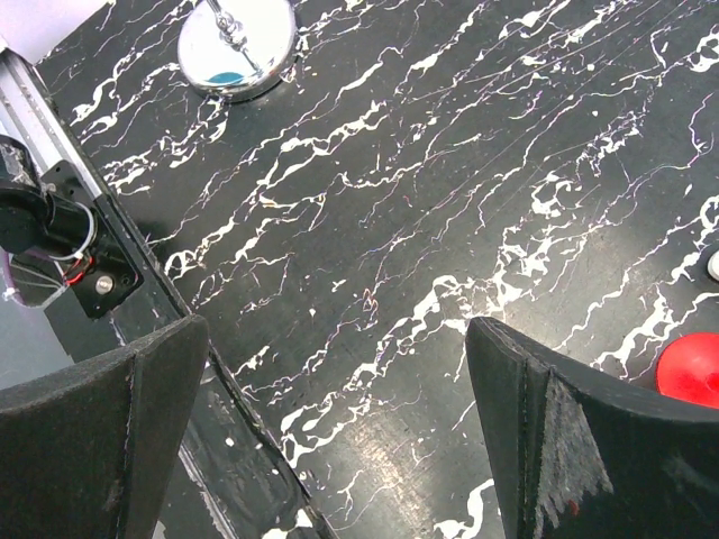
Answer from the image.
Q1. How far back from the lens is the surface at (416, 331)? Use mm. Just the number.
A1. 385

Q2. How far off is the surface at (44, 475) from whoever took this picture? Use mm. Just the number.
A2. 69

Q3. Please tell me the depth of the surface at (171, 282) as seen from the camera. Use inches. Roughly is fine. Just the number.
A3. 18

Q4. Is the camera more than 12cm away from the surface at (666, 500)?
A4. No.

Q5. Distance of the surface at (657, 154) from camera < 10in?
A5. No.

